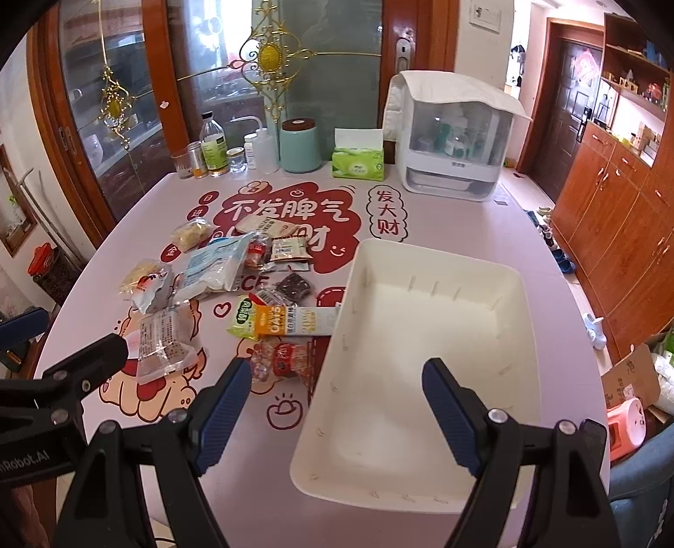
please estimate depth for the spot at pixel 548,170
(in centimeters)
Approximately 210.8 centimeters.
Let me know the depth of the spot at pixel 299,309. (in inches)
Approximately 14.1 inches.
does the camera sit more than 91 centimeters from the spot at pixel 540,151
Yes.
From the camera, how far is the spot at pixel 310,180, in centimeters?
Approximately 64.8 centimeters.
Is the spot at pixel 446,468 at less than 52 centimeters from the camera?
Yes.
